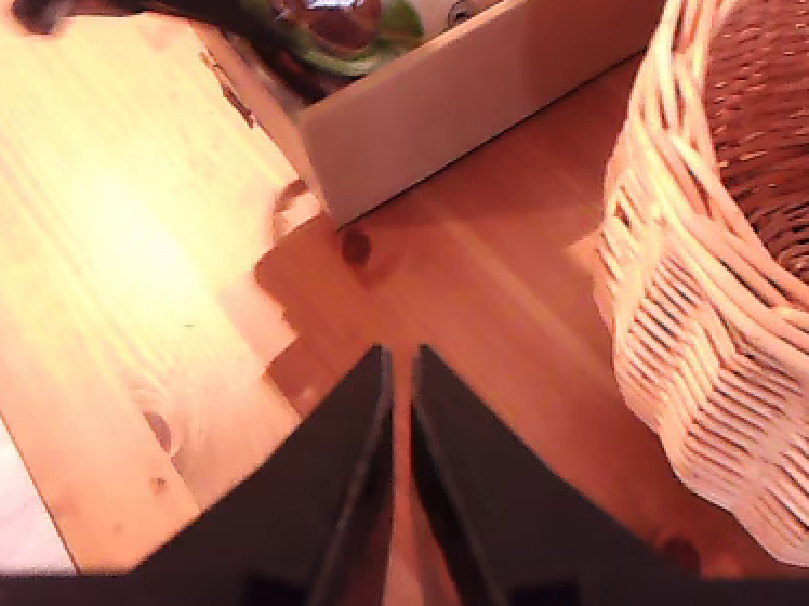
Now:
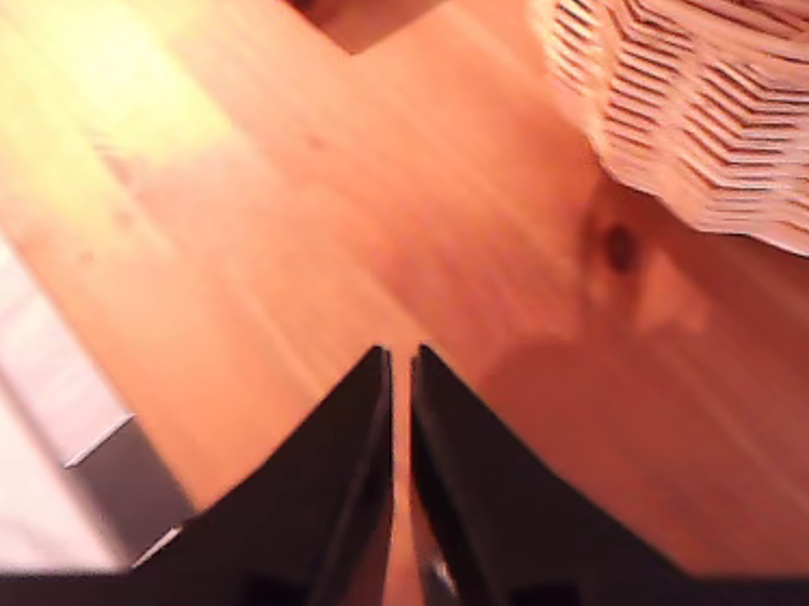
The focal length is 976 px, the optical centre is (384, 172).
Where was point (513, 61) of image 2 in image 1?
[569, 338]
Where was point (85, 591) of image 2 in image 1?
on the gripper
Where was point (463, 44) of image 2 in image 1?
[518, 315]
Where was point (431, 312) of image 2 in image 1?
out of view
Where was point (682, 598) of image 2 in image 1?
on the gripper
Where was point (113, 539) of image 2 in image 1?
out of view
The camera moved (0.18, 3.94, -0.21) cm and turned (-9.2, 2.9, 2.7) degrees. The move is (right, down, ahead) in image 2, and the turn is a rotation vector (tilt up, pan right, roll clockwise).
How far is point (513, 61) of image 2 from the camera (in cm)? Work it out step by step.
Same point in image 1: (569, 338)
Lens distortion: small
With the camera's turn undone = (569, 338) rotated by (9.2, -2.9, -2.7) degrees = (520, 172)
Disparity in y = 172 − 61 = 111 px
Pixels from centre = 172 − 172 = 0 px
Depth = (focal length × move down − pixels from centre × move ahead) ÷ disparity = (976 × 3.94 − 0 × (-0.21)) ÷ 111 = (3845.44 − 0) ÷ 111 = 3845.44 ÷ 111 = 34.6 cm
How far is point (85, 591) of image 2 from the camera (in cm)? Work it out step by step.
Same point in image 1: it moves with the camera, so can't triangulate
Depth ≈ 5.7 cm
